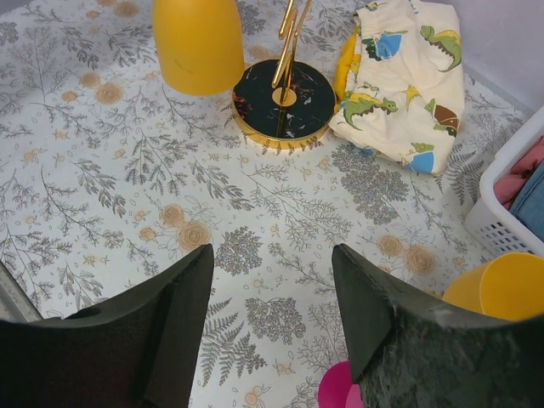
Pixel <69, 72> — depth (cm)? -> Estimated at 49.5 centimetres.
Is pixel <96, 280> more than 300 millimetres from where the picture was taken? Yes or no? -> Yes
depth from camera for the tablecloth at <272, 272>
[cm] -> It's about 40.3 centimetres away.
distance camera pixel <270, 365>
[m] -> Looks like 0.362 metres.
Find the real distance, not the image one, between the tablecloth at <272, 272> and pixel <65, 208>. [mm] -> ~270 millimetres
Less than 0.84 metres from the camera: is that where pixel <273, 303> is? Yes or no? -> Yes
